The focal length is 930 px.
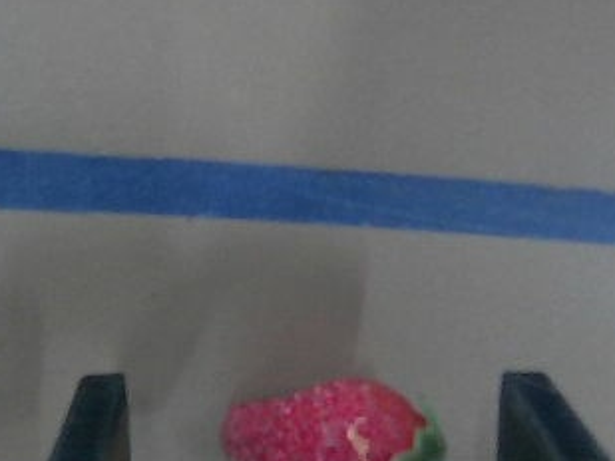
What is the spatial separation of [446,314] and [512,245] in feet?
0.055

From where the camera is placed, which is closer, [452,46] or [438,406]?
[452,46]

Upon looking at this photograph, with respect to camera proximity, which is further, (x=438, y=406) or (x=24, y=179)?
(x=438, y=406)

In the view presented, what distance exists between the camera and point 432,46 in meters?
0.150

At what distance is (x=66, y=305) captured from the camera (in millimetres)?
152

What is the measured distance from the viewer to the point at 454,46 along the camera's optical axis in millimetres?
151

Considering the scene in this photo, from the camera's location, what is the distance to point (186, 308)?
157 millimetres

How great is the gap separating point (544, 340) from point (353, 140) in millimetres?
54

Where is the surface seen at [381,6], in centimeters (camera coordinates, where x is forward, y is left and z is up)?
(14.6, -1.2, 3.5)

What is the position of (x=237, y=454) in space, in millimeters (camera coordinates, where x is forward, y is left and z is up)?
(162, 12, -39)

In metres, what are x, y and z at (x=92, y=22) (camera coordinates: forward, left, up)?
(0.138, 0.032, 0.031)

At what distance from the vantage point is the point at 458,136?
6.16 inches

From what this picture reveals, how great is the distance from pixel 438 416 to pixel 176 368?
0.164 ft

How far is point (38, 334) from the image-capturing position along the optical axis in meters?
0.153

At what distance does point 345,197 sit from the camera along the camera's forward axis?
0.511ft

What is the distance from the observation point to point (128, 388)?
160 mm

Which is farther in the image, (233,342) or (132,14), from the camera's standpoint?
(233,342)

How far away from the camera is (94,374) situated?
0.154 m

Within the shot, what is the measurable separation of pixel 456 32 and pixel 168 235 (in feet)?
0.187

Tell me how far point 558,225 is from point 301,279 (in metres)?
0.046

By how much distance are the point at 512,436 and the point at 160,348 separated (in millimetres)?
60
